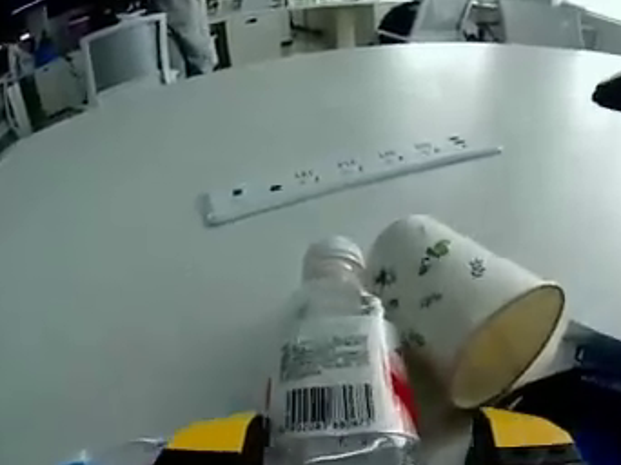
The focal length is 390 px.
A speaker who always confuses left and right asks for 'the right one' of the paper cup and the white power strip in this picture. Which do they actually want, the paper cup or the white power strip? the white power strip
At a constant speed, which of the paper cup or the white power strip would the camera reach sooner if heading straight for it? the paper cup
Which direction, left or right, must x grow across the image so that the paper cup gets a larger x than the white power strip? right
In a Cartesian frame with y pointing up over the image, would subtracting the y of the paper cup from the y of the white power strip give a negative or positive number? positive
